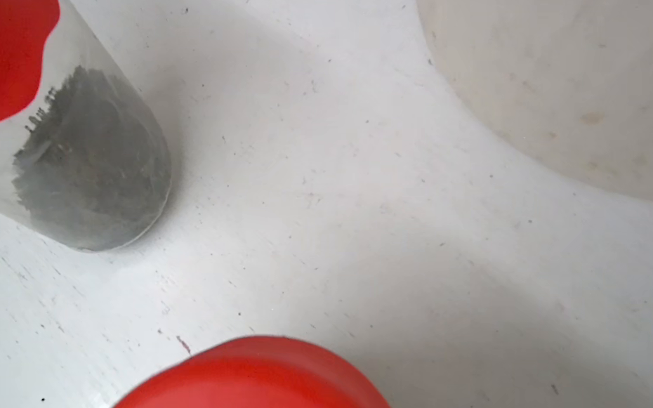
Query: Give the depth of the spot at pixel <177, 101> relative to the camera. A rough figure will do.
Result: Seen from the camera, the spot at pixel <177, 101> lies at a depth of 0.25 m.
Query: Estimate depth: the spot at pixel <449, 233>. A rough figure will do.
Result: Seen from the camera, the spot at pixel <449, 233> lies at a depth of 0.21 m.
Query: Which one's nearer, the spot at pixel <1, 189> or the spot at pixel <400, 106>?
Result: Comparing the spot at pixel <1, 189> and the spot at pixel <400, 106>, the smaller distance from the camera belongs to the spot at pixel <1, 189>.
Query: What's the z-distance of the spot at pixel <5, 243> from the camera? A rough figure will do.
Result: Seen from the camera, the spot at pixel <5, 243> lies at a depth of 0.23 m.
Query: Find the depth of the spot at pixel <93, 315>. A rough figure will do.
Result: In this image, the depth of the spot at pixel <93, 315> is roughly 0.21 m.
